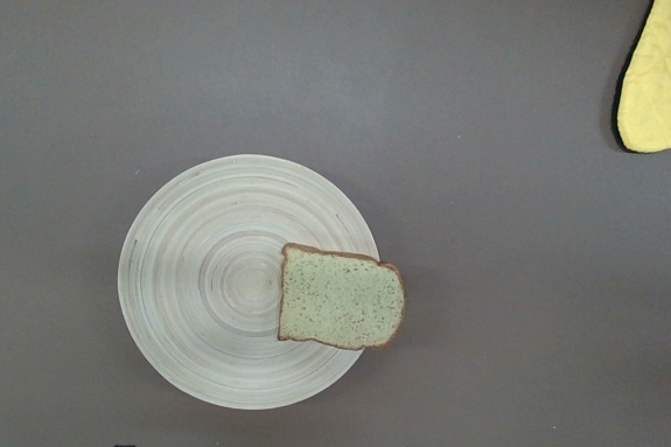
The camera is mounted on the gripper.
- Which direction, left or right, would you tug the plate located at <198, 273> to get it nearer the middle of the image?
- Right.
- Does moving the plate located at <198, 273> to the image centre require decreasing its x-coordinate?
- No.
